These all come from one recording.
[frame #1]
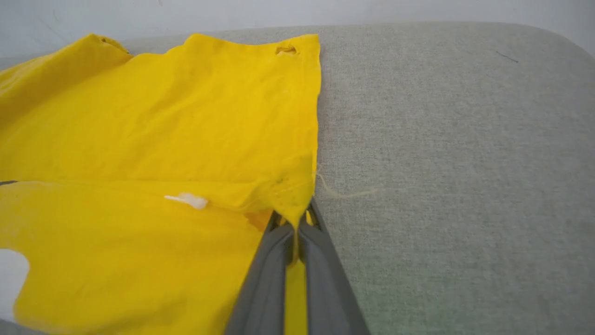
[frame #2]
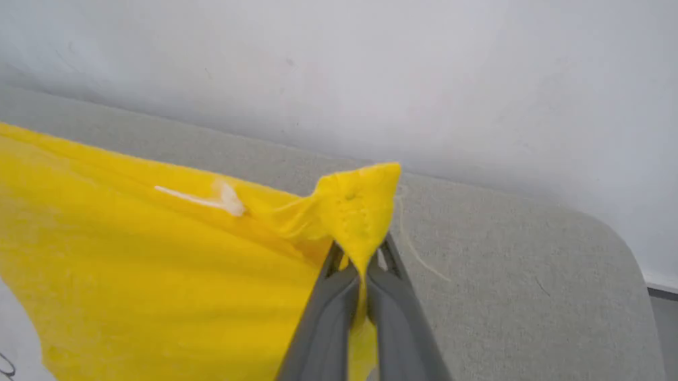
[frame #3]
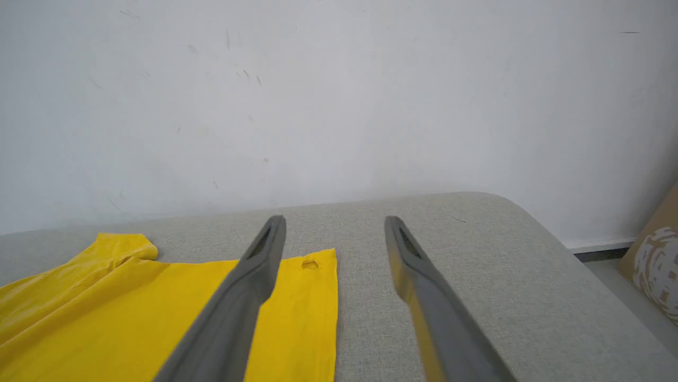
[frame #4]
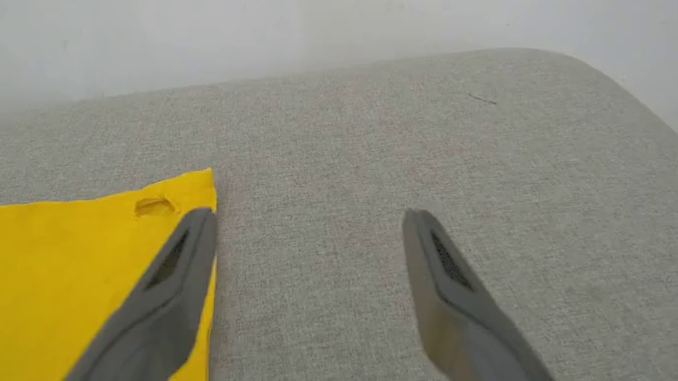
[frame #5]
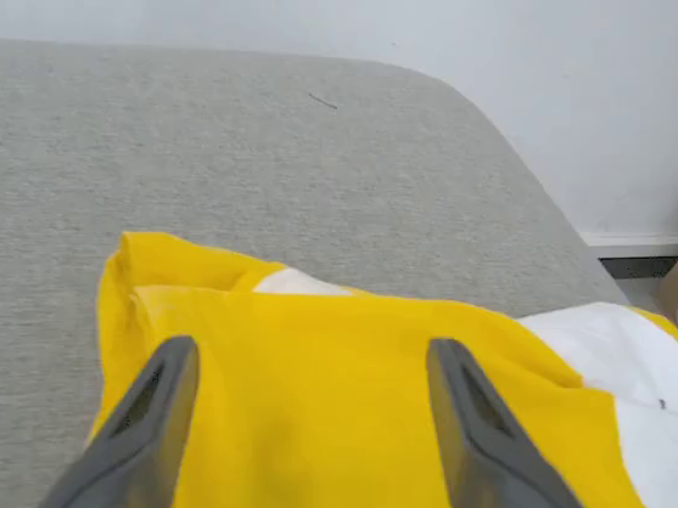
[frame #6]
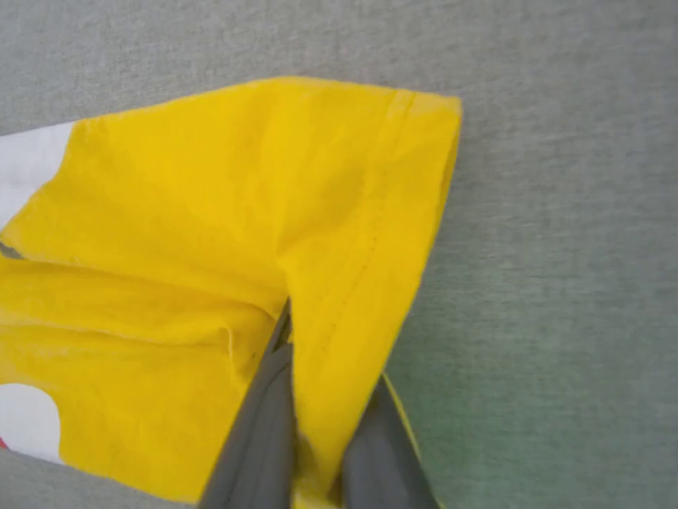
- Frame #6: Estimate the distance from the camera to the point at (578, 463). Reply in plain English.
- Relative to the camera, the point at (578, 463) sits at a depth of 9.5 cm.
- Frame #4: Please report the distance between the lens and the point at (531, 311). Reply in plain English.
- The distance from the camera to the point at (531, 311) is 22.3 cm.
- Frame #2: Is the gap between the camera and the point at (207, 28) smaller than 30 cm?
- no
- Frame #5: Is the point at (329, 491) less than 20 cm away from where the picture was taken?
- yes
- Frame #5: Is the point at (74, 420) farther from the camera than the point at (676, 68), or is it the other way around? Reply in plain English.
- As for the point at (74, 420) and the point at (676, 68), the farther away is the point at (676, 68).
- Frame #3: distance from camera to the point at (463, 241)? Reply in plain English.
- The distance from the camera to the point at (463, 241) comes out to 35.1 cm.
